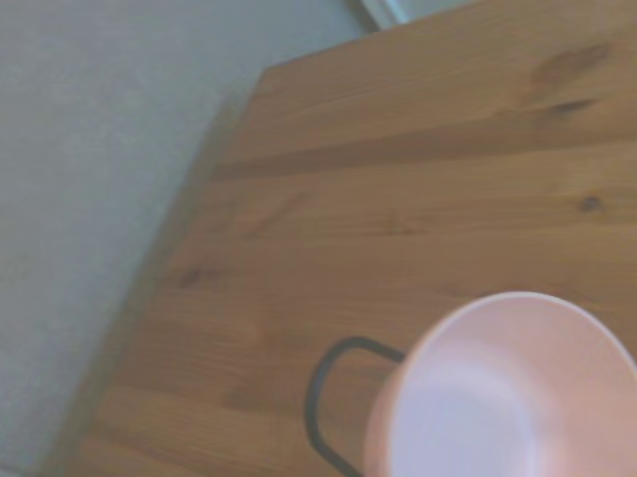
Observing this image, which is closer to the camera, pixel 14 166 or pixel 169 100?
pixel 14 166

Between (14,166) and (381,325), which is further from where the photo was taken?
(14,166)

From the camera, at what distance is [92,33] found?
626 mm

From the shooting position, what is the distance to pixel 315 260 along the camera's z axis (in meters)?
0.465

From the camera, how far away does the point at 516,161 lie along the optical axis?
39.8cm

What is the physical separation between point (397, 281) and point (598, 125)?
15.5 centimetres

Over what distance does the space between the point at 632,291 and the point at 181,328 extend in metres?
0.349

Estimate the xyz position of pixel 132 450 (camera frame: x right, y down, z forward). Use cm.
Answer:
(-14.1, 16.2, 47.5)

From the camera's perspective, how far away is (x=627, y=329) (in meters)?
0.303

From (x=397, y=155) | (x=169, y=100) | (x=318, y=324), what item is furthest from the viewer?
(x=169, y=100)

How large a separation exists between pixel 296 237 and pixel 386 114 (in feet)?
0.415

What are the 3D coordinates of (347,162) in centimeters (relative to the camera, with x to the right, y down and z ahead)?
(2.6, -6.6, 50.4)

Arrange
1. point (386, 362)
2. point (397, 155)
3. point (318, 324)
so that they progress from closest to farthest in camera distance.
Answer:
point (386, 362)
point (318, 324)
point (397, 155)

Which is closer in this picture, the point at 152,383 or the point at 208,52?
the point at 152,383

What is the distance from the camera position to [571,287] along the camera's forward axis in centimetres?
33.1

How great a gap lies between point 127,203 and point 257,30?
0.988 ft

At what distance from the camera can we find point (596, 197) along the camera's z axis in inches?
13.78

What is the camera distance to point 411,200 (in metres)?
0.437

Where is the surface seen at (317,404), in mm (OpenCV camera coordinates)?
(0, 104, 389)

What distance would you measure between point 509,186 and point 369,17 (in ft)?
2.148

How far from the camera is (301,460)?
378mm

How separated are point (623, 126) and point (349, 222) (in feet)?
0.632

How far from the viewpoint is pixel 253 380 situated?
43.9cm
